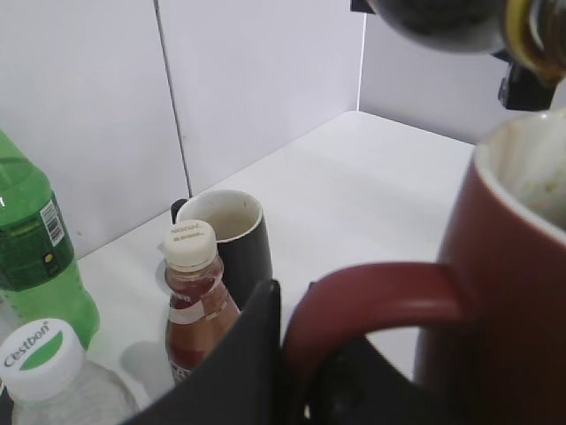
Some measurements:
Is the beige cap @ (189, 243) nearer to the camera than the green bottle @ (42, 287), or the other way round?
beige cap
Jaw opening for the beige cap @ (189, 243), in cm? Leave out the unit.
3.1
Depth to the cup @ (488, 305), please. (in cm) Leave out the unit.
7.3
